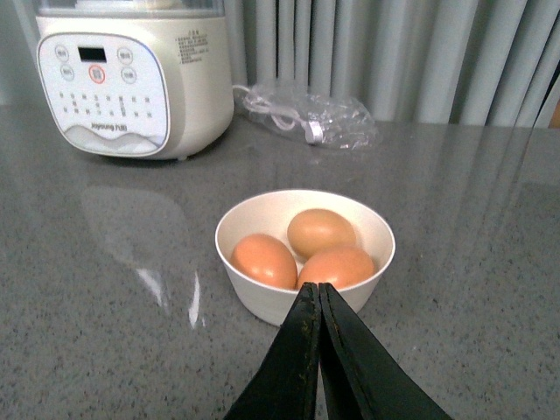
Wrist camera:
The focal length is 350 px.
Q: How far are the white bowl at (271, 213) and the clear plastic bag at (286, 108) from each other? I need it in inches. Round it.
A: 13 inches
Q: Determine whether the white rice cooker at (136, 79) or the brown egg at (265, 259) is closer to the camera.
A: the brown egg
